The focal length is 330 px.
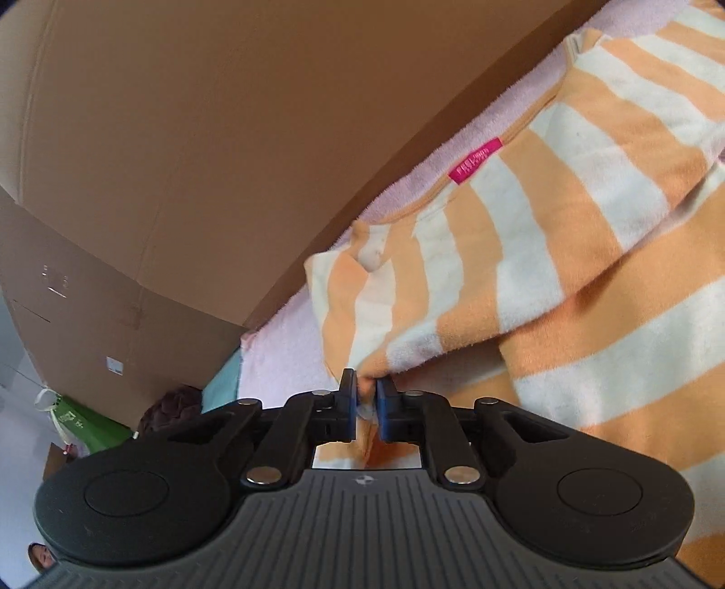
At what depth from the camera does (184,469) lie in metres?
0.053

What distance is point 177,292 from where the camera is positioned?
14.08 inches

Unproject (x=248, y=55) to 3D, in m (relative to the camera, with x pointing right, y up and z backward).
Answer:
(-0.084, 0.169, -0.188)

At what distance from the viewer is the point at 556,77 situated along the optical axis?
17.4 cm

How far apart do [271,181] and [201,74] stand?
0.367ft

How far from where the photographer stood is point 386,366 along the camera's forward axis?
12.8 centimetres

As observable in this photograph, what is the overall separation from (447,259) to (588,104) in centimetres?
11.5

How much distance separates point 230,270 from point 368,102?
0.220 metres

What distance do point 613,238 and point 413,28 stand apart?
0.195m

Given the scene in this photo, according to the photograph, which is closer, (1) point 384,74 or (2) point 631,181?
(2) point 631,181

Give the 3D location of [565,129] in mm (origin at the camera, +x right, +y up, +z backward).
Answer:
(90, 73, -121)

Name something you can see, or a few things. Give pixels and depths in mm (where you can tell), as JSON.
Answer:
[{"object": "green bag", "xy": [81, 421]}, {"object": "pink label", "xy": [476, 161], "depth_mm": 196}]

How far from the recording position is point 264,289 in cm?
37.1

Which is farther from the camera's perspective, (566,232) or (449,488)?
(566,232)

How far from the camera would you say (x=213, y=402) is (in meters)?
0.530

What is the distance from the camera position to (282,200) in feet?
0.948

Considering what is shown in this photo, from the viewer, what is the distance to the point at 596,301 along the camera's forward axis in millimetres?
98

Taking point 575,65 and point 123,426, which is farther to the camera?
point 123,426
